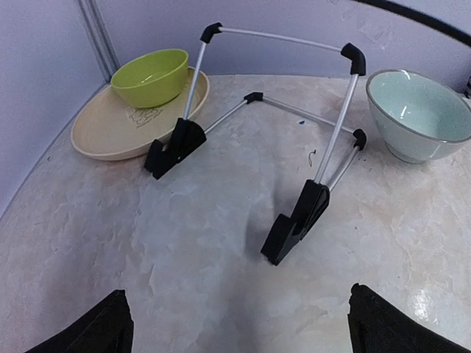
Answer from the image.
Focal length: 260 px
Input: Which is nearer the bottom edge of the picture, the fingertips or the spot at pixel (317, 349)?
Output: the spot at pixel (317, 349)
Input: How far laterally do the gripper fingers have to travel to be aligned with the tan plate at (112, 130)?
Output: left by 168 millimeters
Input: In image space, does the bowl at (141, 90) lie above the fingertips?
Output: yes
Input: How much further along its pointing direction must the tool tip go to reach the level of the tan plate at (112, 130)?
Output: 256 millimeters
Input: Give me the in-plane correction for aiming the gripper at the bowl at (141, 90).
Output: left by 115 millimeters / up by 54 millimeters
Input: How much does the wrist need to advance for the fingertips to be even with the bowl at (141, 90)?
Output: 247 millimeters
